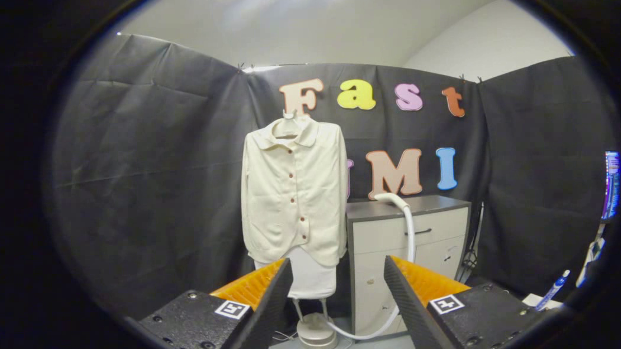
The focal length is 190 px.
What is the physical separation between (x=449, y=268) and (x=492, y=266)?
0.78 metres

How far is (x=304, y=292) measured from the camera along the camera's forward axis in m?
0.64

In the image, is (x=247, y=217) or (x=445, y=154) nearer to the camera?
(x=247, y=217)

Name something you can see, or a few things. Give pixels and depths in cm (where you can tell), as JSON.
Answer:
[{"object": "cream buttoned shirt", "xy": [293, 192], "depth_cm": 70.7}, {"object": "screen", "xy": [610, 183]}, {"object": "blue pen", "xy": [553, 290]}]

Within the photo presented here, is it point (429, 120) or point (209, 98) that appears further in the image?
point (429, 120)

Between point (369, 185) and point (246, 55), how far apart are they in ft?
7.30

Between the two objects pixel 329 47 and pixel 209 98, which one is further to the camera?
pixel 329 47

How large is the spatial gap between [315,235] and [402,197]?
2.157 feet

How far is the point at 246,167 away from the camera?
0.75m

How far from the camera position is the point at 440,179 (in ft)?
3.34

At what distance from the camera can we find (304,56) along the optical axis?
1.95 m

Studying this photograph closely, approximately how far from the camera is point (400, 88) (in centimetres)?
104.0

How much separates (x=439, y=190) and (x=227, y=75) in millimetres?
1523

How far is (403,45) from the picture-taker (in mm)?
1709

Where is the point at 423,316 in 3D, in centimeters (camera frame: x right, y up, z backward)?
(4.9, -7.7, -5.4)

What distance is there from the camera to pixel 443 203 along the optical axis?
680mm

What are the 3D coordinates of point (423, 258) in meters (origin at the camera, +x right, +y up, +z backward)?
(0.442, -0.389, -0.610)

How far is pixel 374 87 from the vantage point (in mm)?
1053
